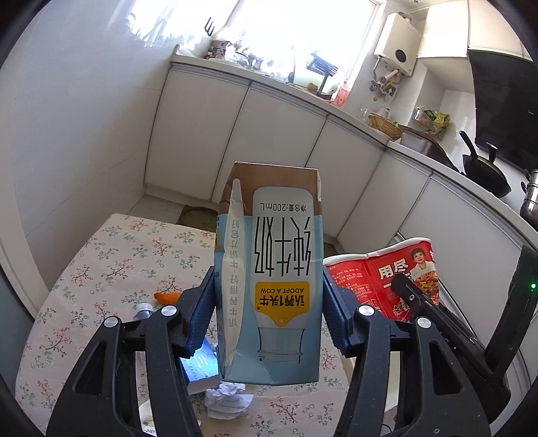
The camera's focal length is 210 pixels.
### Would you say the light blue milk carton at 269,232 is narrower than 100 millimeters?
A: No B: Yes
B

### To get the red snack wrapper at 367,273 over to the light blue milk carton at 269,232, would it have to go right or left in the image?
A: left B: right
A

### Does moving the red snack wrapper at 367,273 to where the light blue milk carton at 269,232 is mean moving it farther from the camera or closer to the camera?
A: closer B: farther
A

